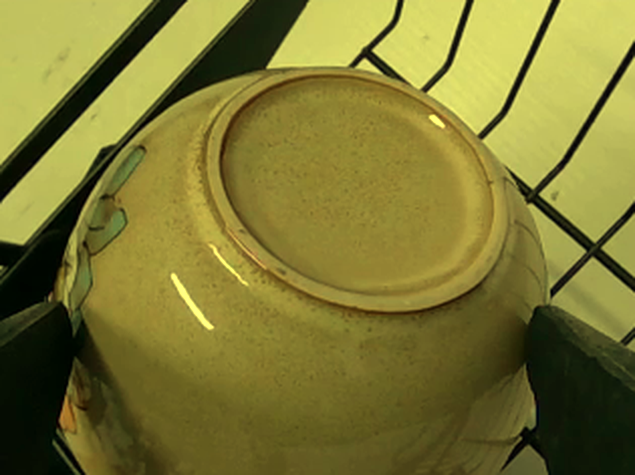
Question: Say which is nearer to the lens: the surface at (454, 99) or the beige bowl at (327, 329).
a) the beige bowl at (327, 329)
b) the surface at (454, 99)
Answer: a) the beige bowl at (327, 329)

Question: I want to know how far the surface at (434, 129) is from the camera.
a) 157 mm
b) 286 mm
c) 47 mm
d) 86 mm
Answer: a) 157 mm

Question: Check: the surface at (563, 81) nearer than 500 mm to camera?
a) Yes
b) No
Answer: a) Yes

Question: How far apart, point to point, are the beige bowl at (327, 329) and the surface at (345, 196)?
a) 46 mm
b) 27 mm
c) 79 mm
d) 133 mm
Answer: b) 27 mm

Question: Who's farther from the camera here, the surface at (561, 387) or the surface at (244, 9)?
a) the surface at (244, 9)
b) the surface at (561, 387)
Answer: a) the surface at (244, 9)

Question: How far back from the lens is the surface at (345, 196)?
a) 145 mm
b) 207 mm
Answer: a) 145 mm

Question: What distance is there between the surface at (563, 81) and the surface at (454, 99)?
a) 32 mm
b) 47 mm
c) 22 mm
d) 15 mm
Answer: b) 47 mm

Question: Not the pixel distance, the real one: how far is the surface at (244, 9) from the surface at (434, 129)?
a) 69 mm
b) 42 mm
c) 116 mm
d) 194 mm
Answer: a) 69 mm

